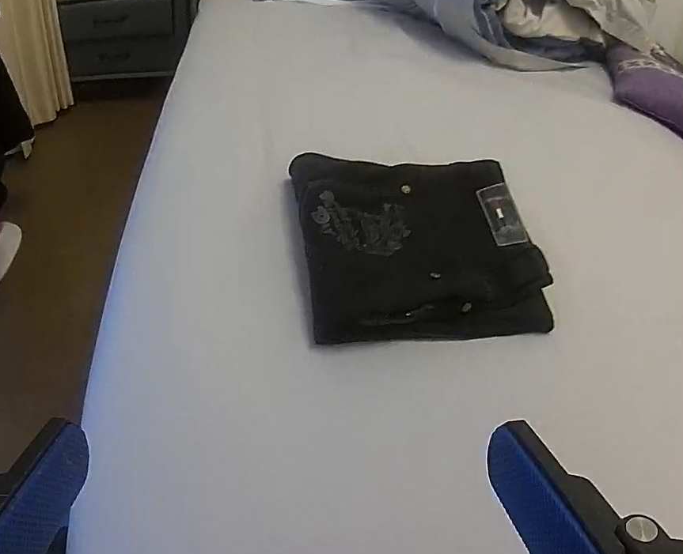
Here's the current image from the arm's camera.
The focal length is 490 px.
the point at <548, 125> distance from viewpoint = 78 centimetres
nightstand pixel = <116, 28>
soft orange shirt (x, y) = not in the image
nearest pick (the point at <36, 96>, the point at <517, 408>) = the point at <517, 408>
